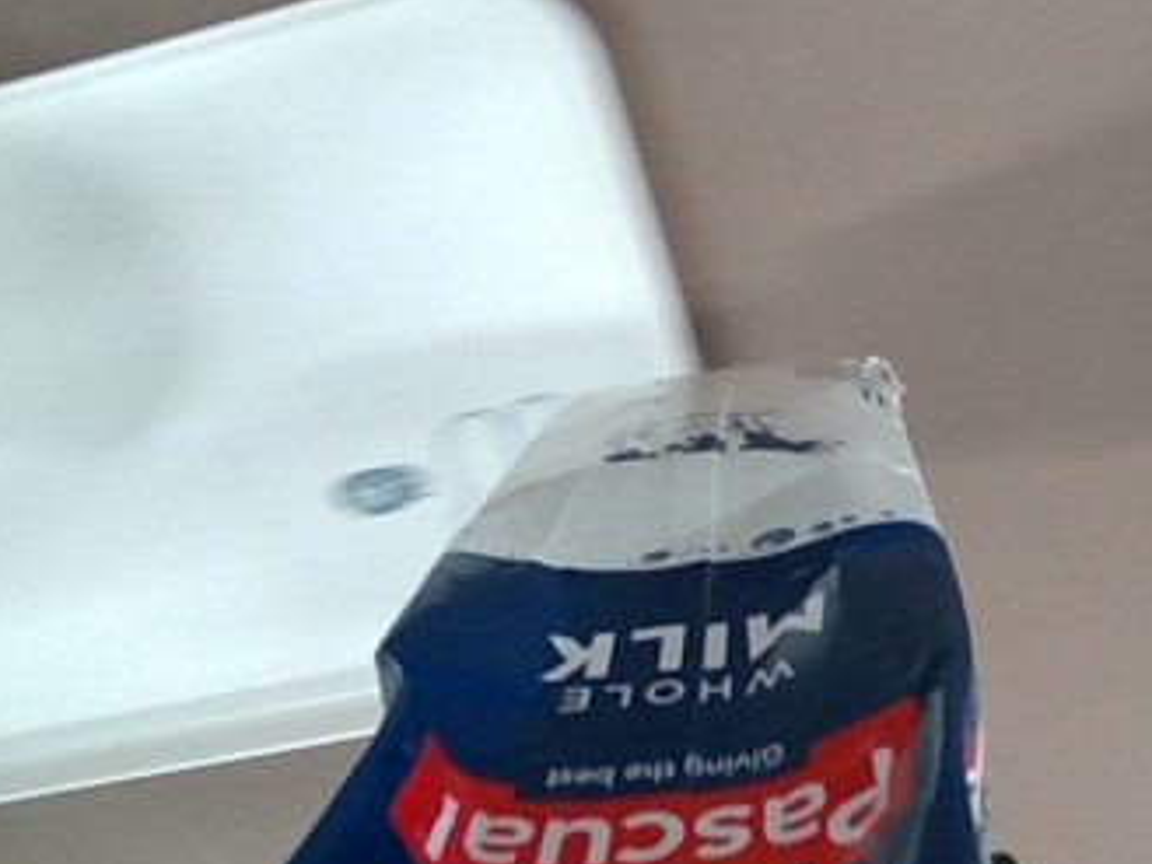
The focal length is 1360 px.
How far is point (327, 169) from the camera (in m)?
0.352
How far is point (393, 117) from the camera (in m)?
0.345
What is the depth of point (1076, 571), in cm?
41.8
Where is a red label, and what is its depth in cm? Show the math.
Location: (481, 841)
Opposite edges: (394, 828), (911, 786)
Span in pixels = √((911 - 394)² + (828 - 786)²) = 519 px
Real span ≈ 5.1 cm
Distance from the camera = focal length · real span / span in pixels = 1360 · 5.1 / 519 = 13.4 cm
